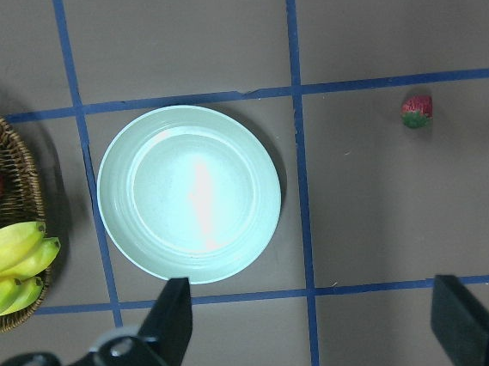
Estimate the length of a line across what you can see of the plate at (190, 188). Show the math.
True span: about 19.6 cm
Edges: (98, 180), (279, 207)
Span in pixels = sqrt((279 - 98)^2 + (207 - 180)^2) = 183 px
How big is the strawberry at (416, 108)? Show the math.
True span: about 3.3 cm
Edges: (416, 95), (416, 127)
Span in pixels = 127 - 95 = 32 px
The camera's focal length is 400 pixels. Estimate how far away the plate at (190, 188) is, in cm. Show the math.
Distance from the camera = focal length * true span / span in pixels = 400 * 19.6 / 183 = 42.8 cm
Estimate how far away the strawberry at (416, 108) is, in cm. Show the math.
Distance from the camera = focal length * true span / span in pixels = 400 * 3.3 / 32 = 41.2 cm
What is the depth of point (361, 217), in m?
0.460
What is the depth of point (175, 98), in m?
0.432
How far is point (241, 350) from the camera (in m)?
0.502
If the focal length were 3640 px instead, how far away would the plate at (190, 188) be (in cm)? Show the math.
Distance from the camera = focal length * true span / span in pixels = 3640 * 19.6 / 183 = 389.9 cm
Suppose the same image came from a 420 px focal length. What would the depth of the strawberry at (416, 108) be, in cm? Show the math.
Distance from the camera = focal length * true span / span in pixels = 420 * 3.3 / 32 = 43.3 cm
